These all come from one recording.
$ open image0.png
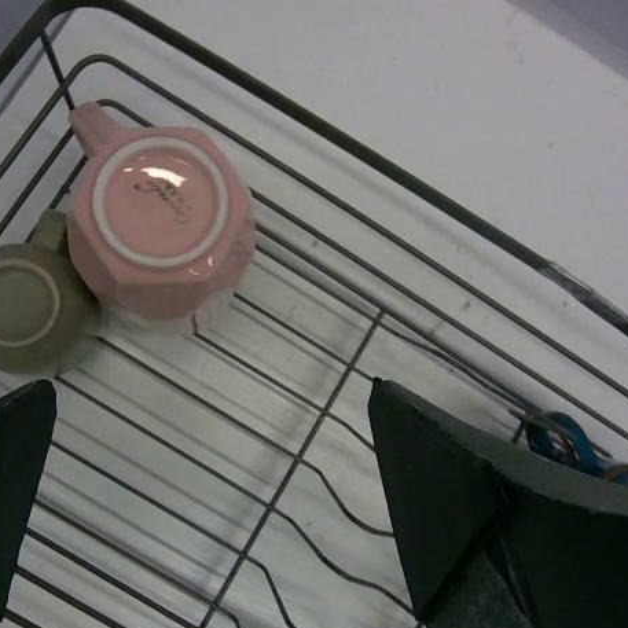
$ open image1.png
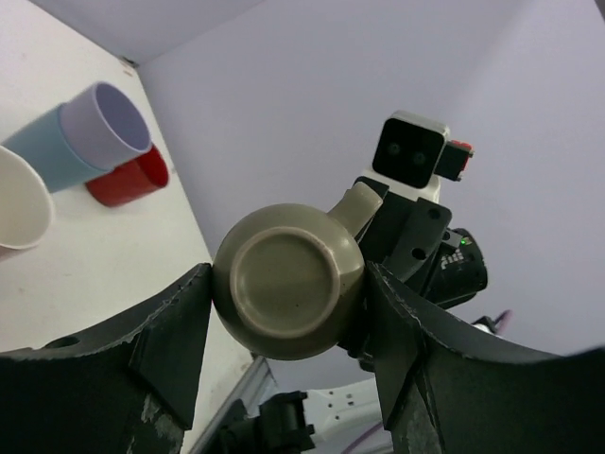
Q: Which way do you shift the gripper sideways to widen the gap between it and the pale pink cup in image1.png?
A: right
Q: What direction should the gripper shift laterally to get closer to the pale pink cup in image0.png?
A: left
